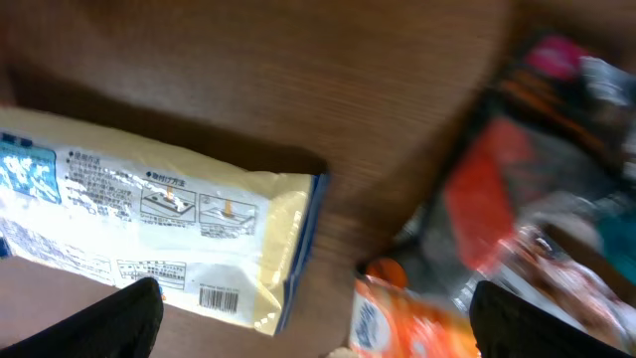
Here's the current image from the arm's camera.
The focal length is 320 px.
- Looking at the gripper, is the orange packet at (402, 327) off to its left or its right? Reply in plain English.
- Right for the orange packet at (402, 327).
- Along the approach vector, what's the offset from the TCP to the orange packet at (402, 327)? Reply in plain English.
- 4.7 cm forward.
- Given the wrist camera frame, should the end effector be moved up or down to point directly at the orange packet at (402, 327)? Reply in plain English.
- Move down in the image.
